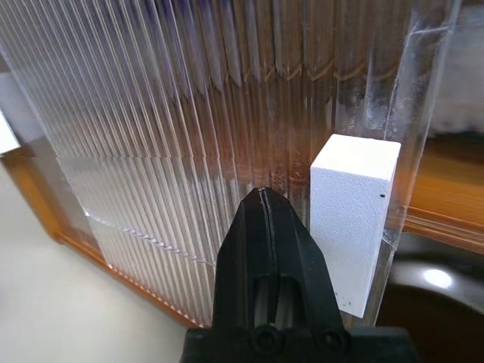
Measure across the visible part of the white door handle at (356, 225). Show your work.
Real size ≈ 2.1 cm
Edges: (310, 216), (382, 231)
Size in pixels = √((382 − 310)² + (231 − 216)²) = 74 px
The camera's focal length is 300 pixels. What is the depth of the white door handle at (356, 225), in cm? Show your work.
Distance = focal length × real size ÷ size in pixels = 300 × 2.1 ÷ 74 = 8.5 cm
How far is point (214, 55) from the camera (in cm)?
12.3
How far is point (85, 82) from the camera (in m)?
0.19
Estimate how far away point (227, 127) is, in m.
0.14
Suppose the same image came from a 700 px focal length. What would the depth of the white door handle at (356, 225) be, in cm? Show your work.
Distance = focal length × real size ÷ size in pixels = 700 × 2.1 ÷ 74 = 19.9 cm
